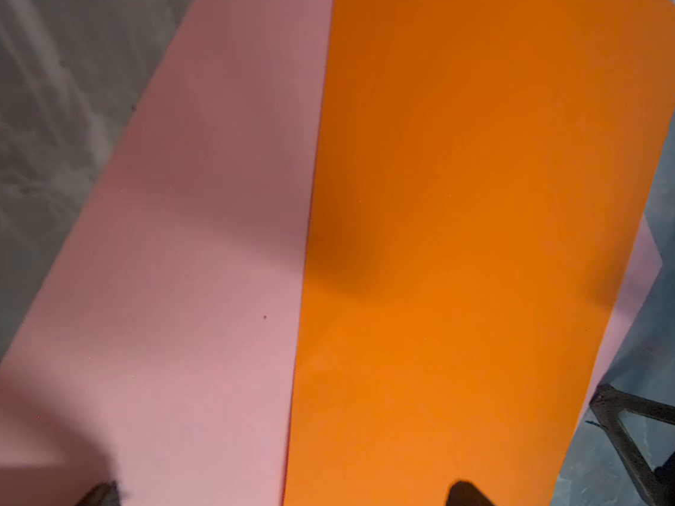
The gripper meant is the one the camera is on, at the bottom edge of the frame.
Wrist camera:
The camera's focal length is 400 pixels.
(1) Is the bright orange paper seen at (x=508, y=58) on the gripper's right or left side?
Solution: right
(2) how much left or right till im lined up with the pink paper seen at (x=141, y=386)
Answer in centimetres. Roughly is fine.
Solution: 3 to the left
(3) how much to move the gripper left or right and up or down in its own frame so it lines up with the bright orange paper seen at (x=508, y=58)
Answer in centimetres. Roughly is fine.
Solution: 7 to the right / 9 up
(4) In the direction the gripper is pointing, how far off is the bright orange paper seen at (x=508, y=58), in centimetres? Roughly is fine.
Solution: 8
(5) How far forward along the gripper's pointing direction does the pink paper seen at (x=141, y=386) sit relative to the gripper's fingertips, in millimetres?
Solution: 12
